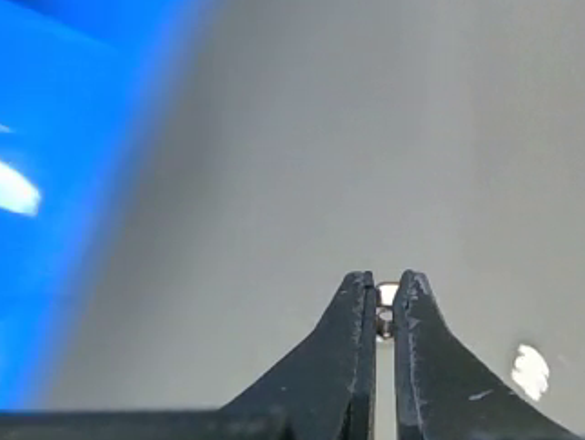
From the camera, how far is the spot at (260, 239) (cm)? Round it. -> About 27 centimeters.
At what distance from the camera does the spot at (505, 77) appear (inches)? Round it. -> The depth is 10 inches.
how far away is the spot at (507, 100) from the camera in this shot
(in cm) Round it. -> I'd say 26 centimeters.
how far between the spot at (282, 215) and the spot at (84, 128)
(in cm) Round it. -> Around 8 centimeters, point to point.
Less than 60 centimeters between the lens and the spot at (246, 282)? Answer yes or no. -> yes
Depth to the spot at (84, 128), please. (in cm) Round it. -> It's about 26 centimeters away.
